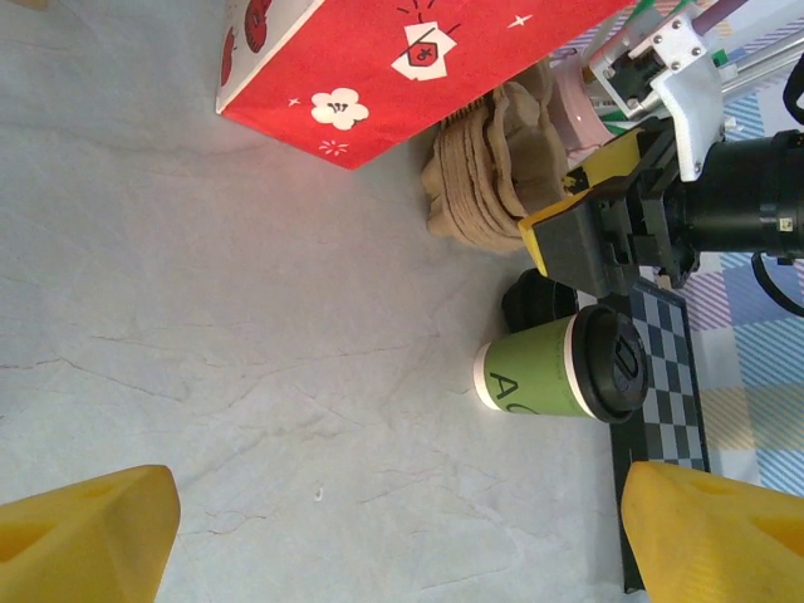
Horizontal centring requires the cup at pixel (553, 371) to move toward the left.
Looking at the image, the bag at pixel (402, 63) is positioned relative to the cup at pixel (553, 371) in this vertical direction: up.
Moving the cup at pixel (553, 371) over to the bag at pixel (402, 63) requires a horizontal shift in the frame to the left.
